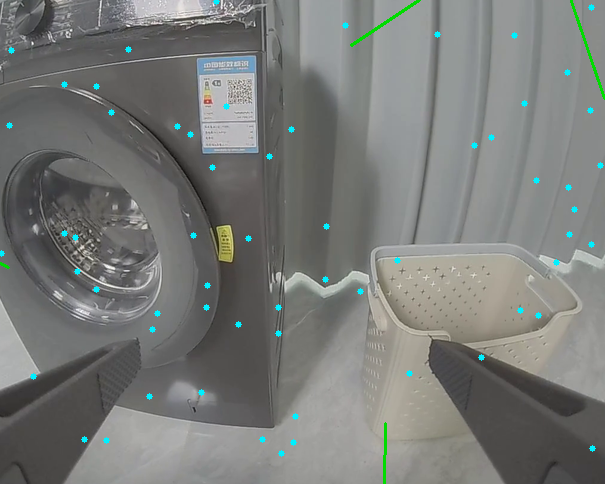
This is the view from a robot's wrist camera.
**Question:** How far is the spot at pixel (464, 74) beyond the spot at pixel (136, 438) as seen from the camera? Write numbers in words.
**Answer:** eight inches

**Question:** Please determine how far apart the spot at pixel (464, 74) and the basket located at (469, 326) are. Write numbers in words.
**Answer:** twenty-eight inches

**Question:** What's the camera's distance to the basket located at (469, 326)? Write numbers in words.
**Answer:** twenty-nine inches

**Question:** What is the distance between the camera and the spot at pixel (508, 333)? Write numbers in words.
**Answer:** twenty-seven inches

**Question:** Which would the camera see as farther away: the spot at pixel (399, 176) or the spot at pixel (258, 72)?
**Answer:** the spot at pixel (399, 176)

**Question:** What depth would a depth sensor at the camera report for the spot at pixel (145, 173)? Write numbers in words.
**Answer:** fourteen inches

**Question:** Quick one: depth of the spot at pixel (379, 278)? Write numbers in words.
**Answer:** twenty-six inches

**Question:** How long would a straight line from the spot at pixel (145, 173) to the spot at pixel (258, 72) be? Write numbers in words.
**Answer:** seven inches

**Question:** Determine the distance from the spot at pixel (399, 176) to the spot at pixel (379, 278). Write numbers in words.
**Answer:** sixteen inches

